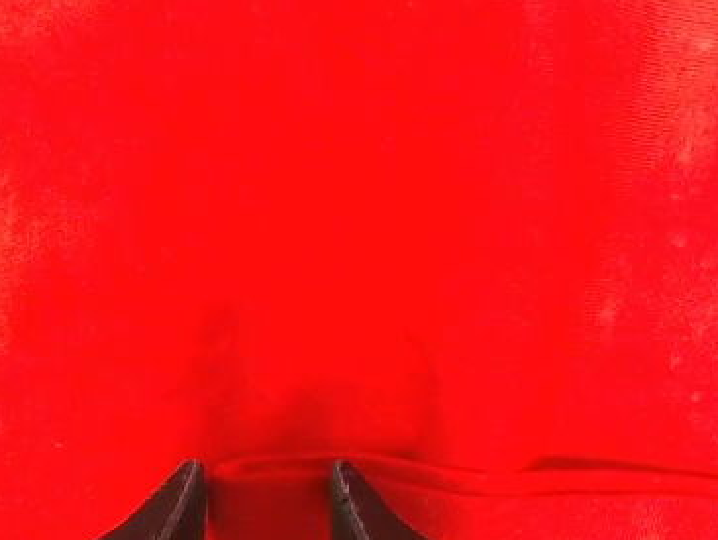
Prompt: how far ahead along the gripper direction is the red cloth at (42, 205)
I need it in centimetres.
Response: 3.6 centimeters.

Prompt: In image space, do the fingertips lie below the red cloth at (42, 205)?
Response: Yes.

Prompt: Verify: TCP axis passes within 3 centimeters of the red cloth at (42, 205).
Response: No.

